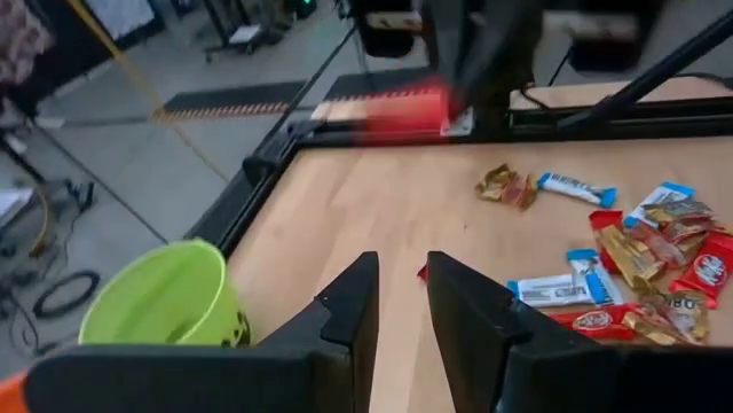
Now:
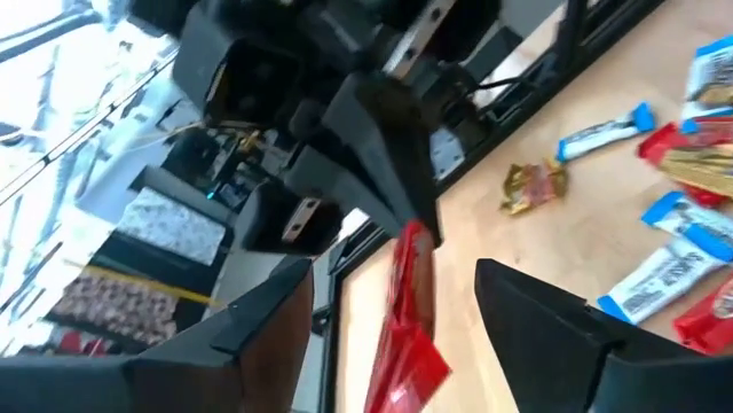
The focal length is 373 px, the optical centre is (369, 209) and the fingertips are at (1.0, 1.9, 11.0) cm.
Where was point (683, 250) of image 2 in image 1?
[578, 283]
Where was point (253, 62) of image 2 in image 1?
out of view
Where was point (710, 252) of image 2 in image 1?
[592, 293]
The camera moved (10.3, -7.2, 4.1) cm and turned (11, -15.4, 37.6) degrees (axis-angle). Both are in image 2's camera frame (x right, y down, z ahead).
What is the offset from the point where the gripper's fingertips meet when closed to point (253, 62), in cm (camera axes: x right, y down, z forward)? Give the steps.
In image 1: out of view, so can't triangulate
Estimated depth ≈ 16.4 cm
Right of the camera = (x - centre x) × depth / focal length = (253 - 369) × 16.4 / 373 = -5.1 cm
Down from the camera = (y - centre y) × depth / focal length = (62 - 209) × 16.4 / 373 = -6.5 cm
Offset = (right, down, depth) - fingertips = (-5.1, -6.5, 16.4) - (1.0, 1.9, 11.0) = (-6.1, -8.4, 5.4) cm
If I closed now, would that point be between the fingertips? no
